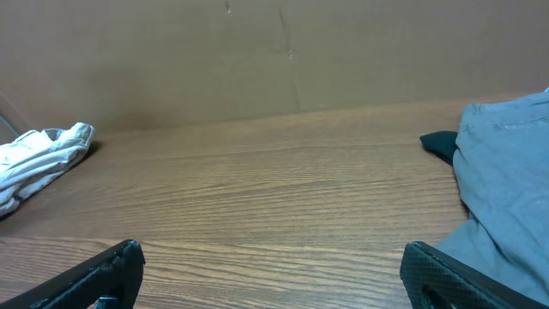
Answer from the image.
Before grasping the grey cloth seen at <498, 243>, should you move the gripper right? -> Yes
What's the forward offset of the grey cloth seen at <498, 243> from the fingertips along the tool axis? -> ~119 mm
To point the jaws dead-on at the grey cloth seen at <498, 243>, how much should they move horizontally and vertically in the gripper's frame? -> Right: 200 mm, then down: 103 mm
